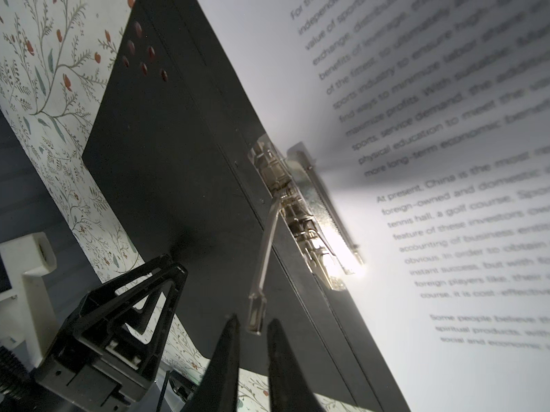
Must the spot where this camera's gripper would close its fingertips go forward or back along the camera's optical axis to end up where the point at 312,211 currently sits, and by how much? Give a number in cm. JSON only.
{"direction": "forward", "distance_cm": 3.9}

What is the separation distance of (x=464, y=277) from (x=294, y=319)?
11.3cm

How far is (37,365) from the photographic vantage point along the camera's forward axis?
13.6cm

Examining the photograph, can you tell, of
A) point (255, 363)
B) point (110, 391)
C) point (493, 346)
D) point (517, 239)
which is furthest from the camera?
point (255, 363)

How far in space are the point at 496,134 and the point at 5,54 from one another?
502mm

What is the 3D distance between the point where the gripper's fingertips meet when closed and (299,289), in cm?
7.7

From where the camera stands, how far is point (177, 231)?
0.729ft

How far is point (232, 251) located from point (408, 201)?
0.129 metres

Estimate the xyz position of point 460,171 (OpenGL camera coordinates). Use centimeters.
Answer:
(7.1, 1.3, -9.6)

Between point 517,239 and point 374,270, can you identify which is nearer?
point 517,239

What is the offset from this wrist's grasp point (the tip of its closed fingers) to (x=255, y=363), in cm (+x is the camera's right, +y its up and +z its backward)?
(-1.2, -10.9, -15.4)

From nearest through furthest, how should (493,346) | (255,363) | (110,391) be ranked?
(493,346) → (110,391) → (255,363)

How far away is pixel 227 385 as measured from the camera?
6.1 centimetres

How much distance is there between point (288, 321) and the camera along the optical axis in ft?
0.620

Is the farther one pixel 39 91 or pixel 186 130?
pixel 39 91

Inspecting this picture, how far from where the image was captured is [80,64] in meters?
0.195

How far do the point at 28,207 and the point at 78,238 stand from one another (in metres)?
0.129

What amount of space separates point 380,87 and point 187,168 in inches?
5.36

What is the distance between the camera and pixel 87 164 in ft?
0.901

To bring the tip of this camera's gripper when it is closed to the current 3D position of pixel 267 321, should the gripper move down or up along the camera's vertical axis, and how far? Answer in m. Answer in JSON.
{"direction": "down", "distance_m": 0.047}

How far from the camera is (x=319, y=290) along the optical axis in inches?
6.19

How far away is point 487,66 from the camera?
0.264 feet

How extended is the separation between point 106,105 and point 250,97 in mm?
164

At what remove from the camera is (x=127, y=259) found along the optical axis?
340 millimetres

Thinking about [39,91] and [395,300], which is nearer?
[395,300]

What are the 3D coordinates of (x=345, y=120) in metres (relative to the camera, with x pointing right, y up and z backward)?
(0.031, 0.036, -0.106)

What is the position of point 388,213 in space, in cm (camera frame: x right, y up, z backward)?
(5.3, -0.3, -11.5)
